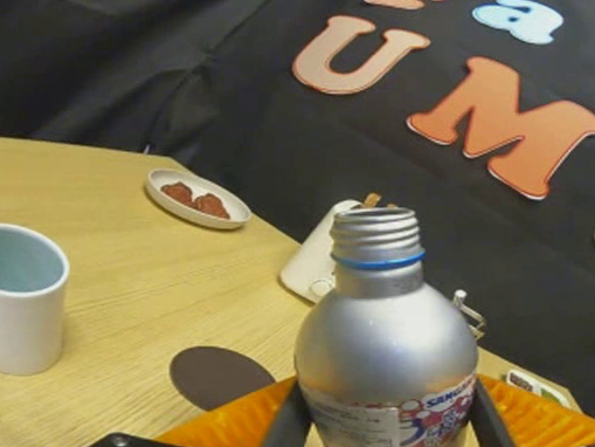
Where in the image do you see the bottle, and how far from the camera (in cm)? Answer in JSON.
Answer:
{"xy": [386, 362], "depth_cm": 10.0}

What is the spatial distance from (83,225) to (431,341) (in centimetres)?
40.8

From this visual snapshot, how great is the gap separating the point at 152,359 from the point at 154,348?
0.053ft

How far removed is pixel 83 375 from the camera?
213 mm

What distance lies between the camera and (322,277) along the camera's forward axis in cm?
53.0

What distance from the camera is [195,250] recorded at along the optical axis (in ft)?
1.64

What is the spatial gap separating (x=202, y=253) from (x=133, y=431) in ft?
1.07

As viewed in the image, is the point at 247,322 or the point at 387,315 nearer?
the point at 387,315

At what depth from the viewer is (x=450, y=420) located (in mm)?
105

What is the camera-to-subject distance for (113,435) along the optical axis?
0.273 feet

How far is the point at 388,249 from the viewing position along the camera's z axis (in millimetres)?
107

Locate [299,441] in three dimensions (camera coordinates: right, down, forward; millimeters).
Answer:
(-4, 88, 117)

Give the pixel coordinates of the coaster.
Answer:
(218, 375)

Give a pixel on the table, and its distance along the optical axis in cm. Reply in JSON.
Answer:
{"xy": [124, 280], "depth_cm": 34.8}

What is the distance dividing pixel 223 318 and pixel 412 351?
1.037 feet

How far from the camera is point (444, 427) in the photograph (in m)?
0.10

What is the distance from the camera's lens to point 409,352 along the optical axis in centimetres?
10.1

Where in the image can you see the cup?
(7, 297)

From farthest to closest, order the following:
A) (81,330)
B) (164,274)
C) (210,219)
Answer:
(210,219), (164,274), (81,330)

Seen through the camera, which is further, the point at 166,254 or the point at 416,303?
the point at 166,254

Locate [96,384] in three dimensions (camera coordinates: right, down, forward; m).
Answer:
(-0.144, 0.117, 0.213)
